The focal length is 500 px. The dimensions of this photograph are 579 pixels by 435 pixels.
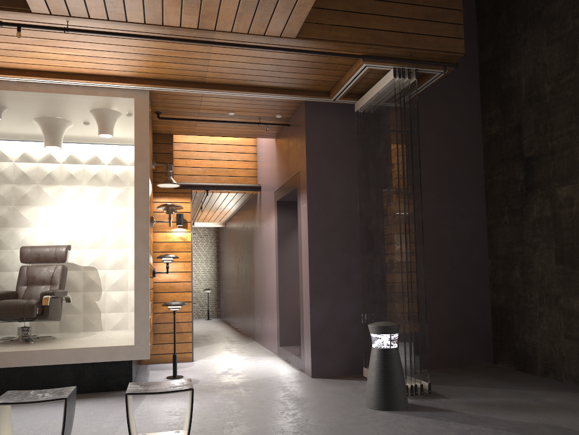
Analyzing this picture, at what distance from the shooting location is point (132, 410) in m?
3.36

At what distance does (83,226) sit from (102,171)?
0.75m

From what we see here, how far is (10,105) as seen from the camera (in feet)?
17.0

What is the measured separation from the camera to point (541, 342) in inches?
205

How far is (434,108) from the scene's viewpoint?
6.03 metres

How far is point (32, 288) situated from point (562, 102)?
601cm

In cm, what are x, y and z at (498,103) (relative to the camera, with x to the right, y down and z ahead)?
(245, -162, 585)

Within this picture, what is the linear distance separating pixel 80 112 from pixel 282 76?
2272 millimetres

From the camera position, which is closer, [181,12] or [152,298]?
[181,12]

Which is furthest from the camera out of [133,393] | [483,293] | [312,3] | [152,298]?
[152,298]

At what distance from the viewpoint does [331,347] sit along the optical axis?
550 cm

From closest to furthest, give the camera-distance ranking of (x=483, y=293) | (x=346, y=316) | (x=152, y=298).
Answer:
(x=346, y=316), (x=483, y=293), (x=152, y=298)

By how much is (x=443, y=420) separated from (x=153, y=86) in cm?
399

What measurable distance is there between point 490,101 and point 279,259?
132 inches

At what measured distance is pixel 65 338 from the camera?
5.54 m

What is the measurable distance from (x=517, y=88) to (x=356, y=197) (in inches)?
83.9

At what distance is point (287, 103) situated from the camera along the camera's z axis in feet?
18.8

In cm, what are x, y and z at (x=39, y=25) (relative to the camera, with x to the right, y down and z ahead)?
(-188, -163, 376)

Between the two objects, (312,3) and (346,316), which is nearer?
(312,3)

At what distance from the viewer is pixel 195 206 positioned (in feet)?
32.1

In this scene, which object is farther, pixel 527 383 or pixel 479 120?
pixel 479 120

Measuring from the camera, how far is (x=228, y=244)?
40.5 ft

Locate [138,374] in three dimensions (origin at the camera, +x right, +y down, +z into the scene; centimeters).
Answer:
(-176, 154, 584)
